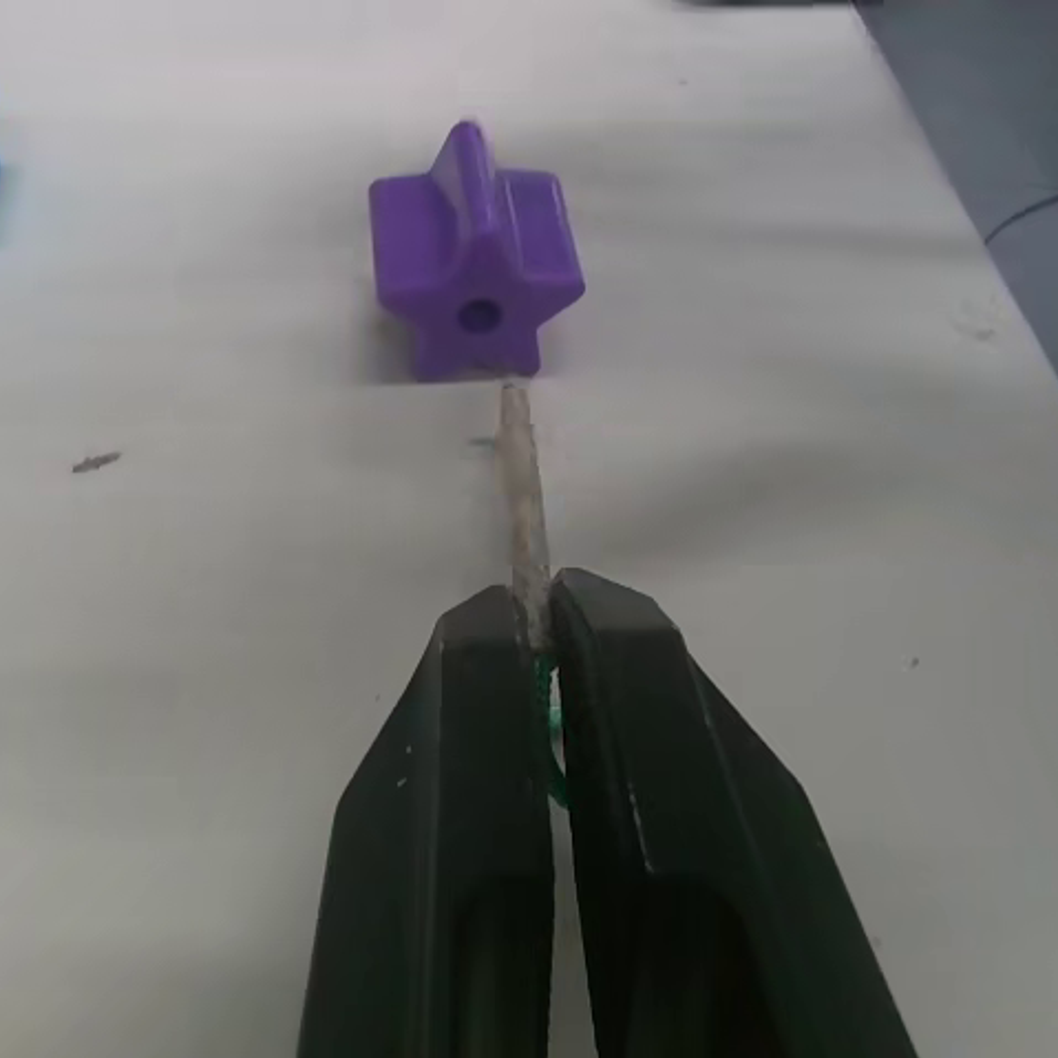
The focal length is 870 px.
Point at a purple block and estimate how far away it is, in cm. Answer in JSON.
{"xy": [478, 279], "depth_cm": 13.3}
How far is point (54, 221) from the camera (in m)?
0.18
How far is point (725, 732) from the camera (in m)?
0.07
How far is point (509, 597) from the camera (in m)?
0.09
